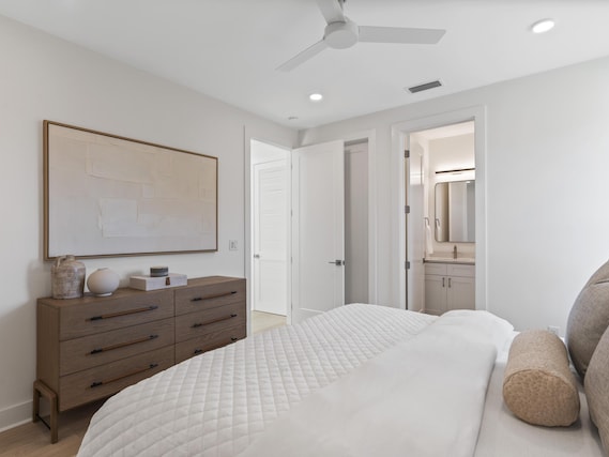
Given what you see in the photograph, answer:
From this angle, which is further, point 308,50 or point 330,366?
point 308,50

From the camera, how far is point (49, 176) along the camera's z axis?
2.18m

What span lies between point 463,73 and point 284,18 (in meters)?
1.58

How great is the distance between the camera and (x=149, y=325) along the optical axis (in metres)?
2.32

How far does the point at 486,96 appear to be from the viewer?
297 cm

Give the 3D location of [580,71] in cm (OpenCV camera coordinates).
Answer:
(213, -121, 258)

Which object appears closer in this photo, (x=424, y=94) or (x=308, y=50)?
(x=308, y=50)

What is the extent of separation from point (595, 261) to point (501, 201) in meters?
0.79

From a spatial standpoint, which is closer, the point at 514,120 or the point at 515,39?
the point at 515,39

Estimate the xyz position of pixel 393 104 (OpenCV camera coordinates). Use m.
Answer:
(0.90, -1.26, 3.41)

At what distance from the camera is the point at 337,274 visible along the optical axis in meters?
3.81

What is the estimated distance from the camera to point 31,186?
2139 mm

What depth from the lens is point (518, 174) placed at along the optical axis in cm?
282

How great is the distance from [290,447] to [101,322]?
177 cm

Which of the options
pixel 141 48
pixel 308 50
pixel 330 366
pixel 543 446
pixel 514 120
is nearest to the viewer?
pixel 543 446

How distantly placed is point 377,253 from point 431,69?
1814 mm

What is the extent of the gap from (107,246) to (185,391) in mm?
1799

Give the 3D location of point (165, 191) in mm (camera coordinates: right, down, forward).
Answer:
(-1165, -314, 2834)

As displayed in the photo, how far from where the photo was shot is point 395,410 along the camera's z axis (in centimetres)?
89

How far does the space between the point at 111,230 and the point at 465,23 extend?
2749 millimetres

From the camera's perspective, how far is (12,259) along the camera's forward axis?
2.07m

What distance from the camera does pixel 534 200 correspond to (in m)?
2.76

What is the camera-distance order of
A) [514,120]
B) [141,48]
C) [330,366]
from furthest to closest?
1. [514,120]
2. [141,48]
3. [330,366]
